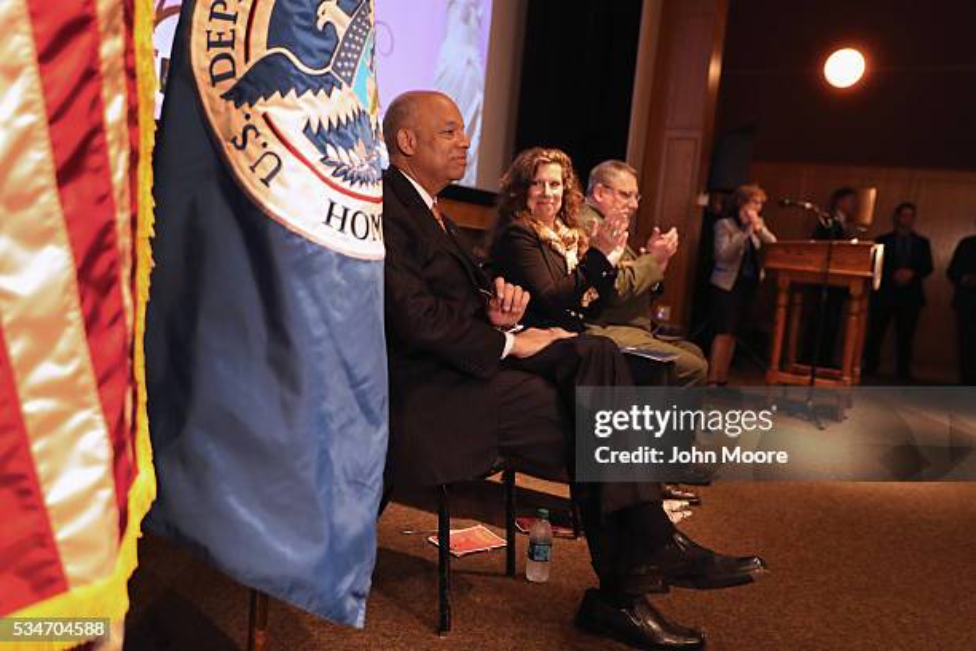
**Who's closer to the camera, the spot at pixel [361, 463] or the patterned scarf?**
the spot at pixel [361, 463]

**is the red program booklet on floor near [472, 540] nearer to camera compared to the black dress shoe near [691, 568]
Reply YES or NO.**
NO

**How far into the scene is the spot at pixel [485, 409], counting from the camera (metres)?**
2.57 m

**Pick the farther one: the spot at pixel [247, 24] or the plastic water bottle.**
the plastic water bottle

